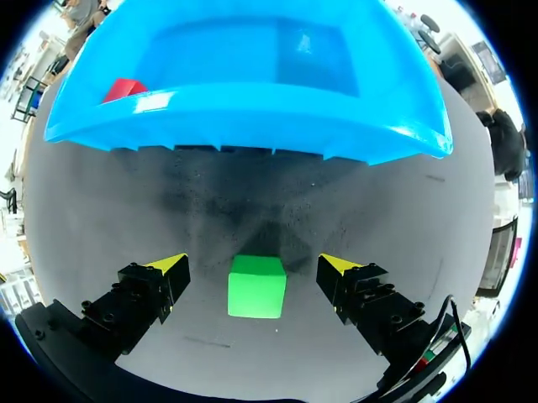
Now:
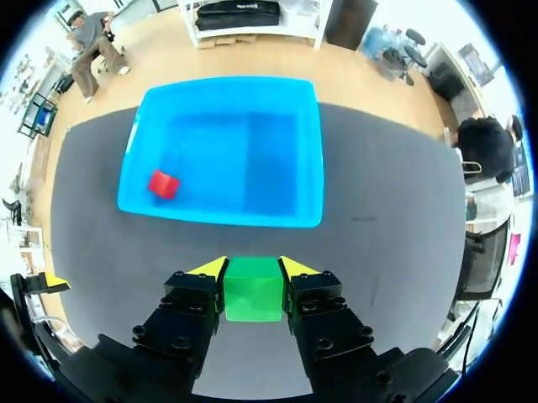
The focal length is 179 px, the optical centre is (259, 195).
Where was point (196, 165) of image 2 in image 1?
[186, 72]
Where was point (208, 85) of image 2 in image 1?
out of view
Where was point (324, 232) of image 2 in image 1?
[398, 190]
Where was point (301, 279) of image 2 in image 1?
on the gripper
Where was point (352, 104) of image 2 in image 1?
hidden
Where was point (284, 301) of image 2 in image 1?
on the gripper
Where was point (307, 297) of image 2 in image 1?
on the gripper
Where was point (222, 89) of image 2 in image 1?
out of view
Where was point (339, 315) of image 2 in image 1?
on the gripper
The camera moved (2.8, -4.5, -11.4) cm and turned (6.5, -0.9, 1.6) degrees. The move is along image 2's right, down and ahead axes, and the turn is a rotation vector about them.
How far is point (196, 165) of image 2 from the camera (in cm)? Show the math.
Same point in image 1: (186, 72)
Lens distortion: too large to triangulate
Estimated depth ≈ 23.8 cm
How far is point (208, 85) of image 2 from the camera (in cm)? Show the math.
Same point in image 1: out of view, so can't triangulate
Estimated depth ≈ 18.0 cm
